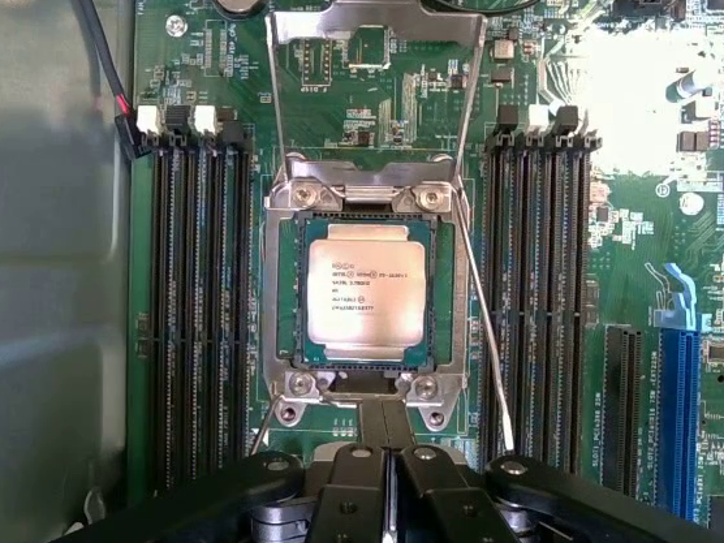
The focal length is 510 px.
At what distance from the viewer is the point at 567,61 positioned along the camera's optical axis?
19.7 cm

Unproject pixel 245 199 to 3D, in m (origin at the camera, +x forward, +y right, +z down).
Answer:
(0.194, -0.045, -0.027)

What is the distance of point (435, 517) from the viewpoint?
84 millimetres

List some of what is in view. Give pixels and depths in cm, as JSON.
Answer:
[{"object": "socket", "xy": [281, 348], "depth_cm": 19.4}, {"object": "cpu", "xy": [365, 293], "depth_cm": 18.8}]

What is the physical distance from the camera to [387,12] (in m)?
0.143

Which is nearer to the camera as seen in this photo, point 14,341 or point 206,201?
point 14,341

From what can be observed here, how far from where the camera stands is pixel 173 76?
196 mm

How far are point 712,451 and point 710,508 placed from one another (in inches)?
0.86

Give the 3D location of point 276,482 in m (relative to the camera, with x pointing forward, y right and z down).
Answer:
(0.097, -0.016, 0.041)

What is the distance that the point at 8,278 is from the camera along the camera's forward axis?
13.1 cm

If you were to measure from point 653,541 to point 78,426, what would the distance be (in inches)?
6.76

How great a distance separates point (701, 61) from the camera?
197 millimetres

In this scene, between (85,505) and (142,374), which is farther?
(142,374)

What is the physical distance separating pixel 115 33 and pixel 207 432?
0.155 meters

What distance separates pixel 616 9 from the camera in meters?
0.195

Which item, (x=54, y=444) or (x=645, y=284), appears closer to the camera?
(x=54, y=444)

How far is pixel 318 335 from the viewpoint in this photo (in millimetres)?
189

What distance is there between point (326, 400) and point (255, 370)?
0.098 ft
